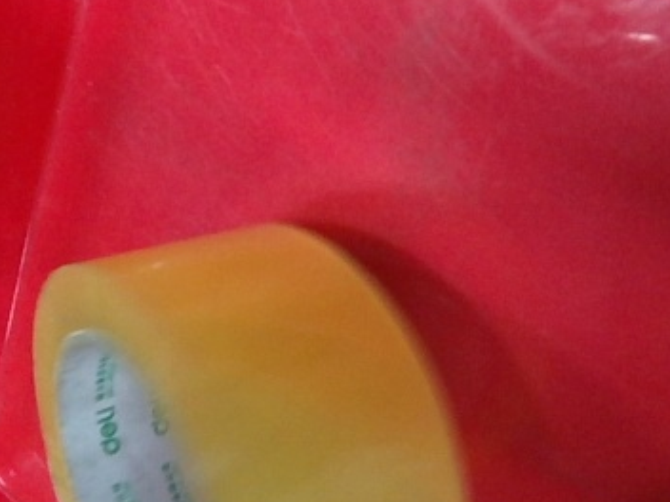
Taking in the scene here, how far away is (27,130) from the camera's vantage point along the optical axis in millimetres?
219

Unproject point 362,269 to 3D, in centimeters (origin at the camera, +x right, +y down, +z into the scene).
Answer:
(0.7, 0.5, 19.1)

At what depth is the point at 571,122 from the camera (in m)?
0.16

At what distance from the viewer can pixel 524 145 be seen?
0.539 feet

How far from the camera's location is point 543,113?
0.527ft

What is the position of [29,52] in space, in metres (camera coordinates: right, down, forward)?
(-0.086, -0.056, 0.205)

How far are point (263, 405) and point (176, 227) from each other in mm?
96

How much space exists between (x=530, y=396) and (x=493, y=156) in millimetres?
60

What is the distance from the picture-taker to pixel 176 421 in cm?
12.4

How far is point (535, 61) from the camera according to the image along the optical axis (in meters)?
0.16

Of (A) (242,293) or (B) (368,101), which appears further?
(B) (368,101)

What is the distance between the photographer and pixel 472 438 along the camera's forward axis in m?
0.19

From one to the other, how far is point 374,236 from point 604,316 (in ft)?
0.19

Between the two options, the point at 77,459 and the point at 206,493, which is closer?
the point at 206,493

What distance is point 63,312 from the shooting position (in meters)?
0.16

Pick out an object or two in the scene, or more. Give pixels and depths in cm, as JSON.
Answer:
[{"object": "tape", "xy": [257, 451], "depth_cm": 12.7}]

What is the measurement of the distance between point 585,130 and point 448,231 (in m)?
0.04

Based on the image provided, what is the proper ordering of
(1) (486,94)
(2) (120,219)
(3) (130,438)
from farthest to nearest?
1. (2) (120,219)
2. (3) (130,438)
3. (1) (486,94)
